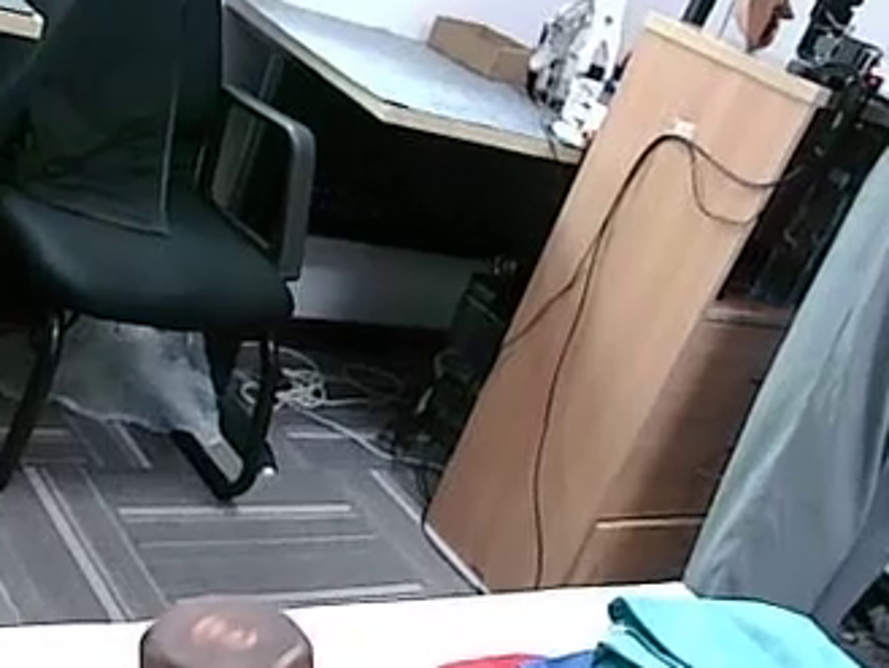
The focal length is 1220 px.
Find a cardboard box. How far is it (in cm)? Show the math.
Location: (479, 47)
Edge pixels: (433, 25), (527, 72)
Span in pixels = √((527 - 433)² + (72 - 25)²) = 105 px
Real span ≈ 19.8 cm
Distance = focal length × real span / span in pixels = 1220 × 19.8 / 105 = 230.1 cm
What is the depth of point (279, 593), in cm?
177.1
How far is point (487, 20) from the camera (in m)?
2.240
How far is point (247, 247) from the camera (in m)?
1.840
